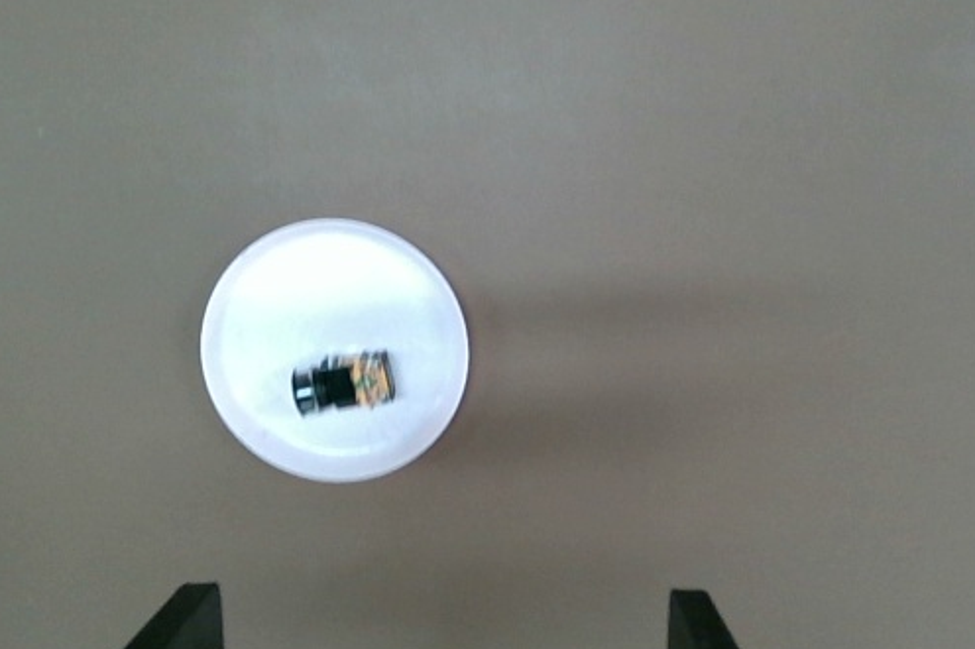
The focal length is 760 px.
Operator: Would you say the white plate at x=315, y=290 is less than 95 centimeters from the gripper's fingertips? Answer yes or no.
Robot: yes
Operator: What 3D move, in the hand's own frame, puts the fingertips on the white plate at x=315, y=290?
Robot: 11.6 centimeters to the left, 4.6 centimeters up and 37.6 centimeters forward
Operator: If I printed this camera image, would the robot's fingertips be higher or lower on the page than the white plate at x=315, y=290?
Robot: lower
